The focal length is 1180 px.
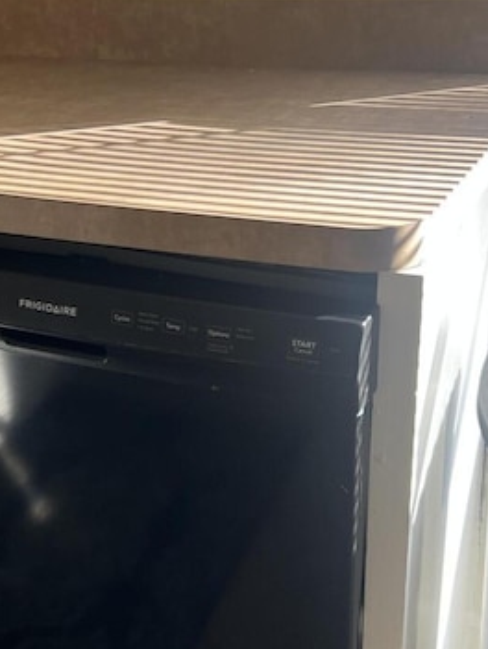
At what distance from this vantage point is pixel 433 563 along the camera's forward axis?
1378 millimetres

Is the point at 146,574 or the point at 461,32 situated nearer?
the point at 146,574

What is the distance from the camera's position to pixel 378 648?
123 cm

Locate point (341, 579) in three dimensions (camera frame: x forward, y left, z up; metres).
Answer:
(1.18, -0.09, -0.25)

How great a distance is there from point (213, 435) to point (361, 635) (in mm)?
265

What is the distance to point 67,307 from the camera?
1171 millimetres

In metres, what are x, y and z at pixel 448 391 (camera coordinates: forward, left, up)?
(1.32, -0.22, -0.07)

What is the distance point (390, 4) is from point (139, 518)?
0.78 metres

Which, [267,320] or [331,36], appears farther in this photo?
[331,36]

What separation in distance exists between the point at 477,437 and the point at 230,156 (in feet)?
1.84

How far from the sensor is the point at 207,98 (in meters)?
1.53

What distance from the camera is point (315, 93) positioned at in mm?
1536

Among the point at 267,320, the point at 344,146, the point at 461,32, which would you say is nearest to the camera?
the point at 267,320

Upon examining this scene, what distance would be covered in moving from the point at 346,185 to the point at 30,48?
85 centimetres

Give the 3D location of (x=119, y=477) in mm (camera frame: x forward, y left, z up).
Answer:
(1239, 132, -162)

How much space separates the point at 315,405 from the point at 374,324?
9 cm

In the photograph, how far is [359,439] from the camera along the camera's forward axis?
1.13 meters

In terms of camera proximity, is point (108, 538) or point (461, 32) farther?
point (461, 32)

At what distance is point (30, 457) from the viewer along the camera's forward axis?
1.28 metres

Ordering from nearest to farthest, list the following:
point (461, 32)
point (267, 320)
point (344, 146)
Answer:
point (267, 320) → point (344, 146) → point (461, 32)

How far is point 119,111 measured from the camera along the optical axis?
4.87 feet

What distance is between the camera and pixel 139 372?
116cm

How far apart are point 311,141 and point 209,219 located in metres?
0.28
